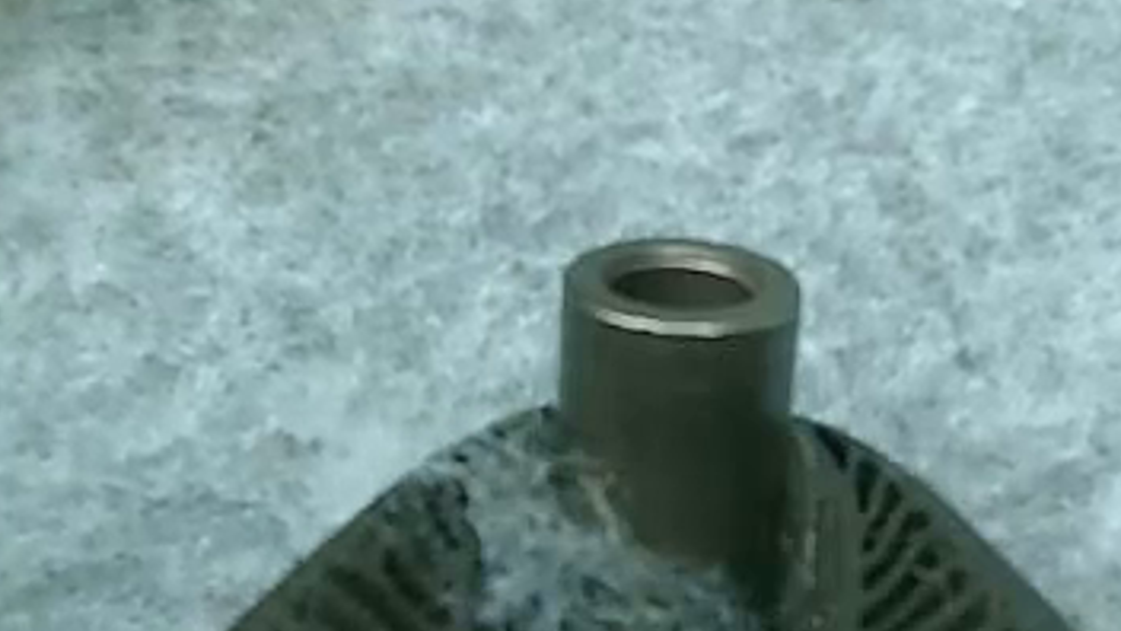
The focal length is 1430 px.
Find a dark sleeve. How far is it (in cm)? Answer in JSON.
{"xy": [679, 342], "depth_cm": 10.2}
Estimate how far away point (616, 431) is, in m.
0.105
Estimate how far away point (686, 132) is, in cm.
14.5
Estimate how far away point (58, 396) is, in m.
0.151
